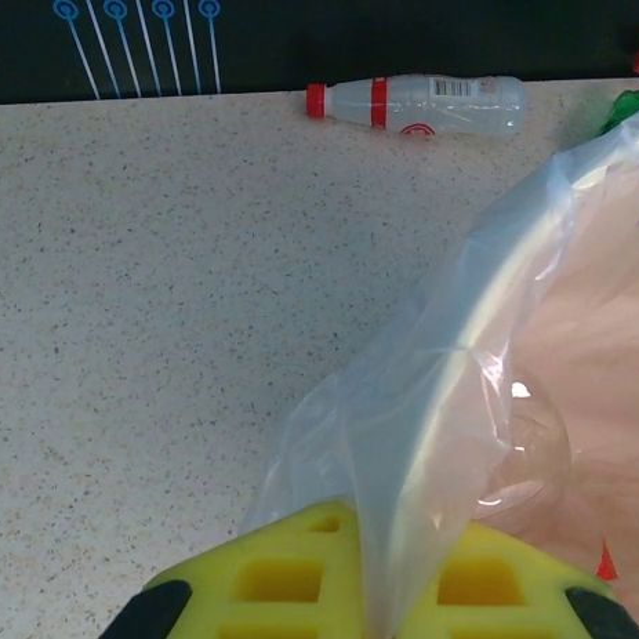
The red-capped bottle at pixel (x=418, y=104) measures 51 millimeters across.
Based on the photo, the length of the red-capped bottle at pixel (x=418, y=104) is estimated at 202 millimeters.
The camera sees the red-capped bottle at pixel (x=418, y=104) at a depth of 493 millimeters.
